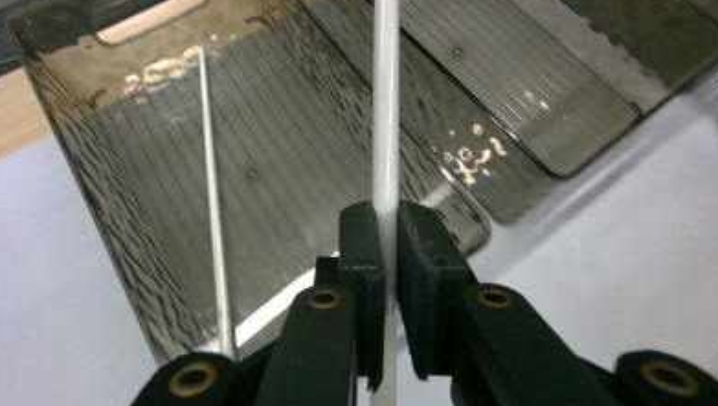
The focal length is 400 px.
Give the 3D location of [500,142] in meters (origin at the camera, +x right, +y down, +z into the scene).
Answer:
(0.075, -0.032, 0.213)

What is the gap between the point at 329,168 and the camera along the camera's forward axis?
0.912 ft

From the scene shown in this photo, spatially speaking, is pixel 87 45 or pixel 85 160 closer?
pixel 85 160

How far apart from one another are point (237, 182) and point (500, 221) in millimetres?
179

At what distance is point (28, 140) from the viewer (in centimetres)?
30.6

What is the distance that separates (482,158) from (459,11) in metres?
0.165

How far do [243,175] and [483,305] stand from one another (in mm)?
233

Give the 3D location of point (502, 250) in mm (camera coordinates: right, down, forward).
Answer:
(93, 31, 261)

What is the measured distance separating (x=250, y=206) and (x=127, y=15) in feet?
0.519

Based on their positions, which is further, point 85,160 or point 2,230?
point 2,230

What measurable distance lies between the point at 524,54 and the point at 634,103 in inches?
3.52

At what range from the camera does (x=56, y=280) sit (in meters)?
0.248

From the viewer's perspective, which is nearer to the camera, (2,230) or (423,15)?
(2,230)

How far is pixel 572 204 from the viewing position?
27.4 cm

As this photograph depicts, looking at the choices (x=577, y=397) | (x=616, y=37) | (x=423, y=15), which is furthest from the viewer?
(x=423, y=15)

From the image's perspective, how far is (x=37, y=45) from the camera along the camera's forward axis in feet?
0.818

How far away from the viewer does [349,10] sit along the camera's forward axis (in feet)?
0.861

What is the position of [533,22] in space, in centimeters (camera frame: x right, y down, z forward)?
(14.4, -14.9, 33.1)

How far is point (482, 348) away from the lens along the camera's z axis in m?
0.061

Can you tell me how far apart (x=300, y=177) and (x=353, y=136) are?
0.048m

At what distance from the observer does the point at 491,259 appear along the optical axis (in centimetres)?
25.8

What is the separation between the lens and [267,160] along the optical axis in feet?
0.915

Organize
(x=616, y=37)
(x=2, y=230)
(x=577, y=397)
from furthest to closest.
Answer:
1. (x=616, y=37)
2. (x=2, y=230)
3. (x=577, y=397)
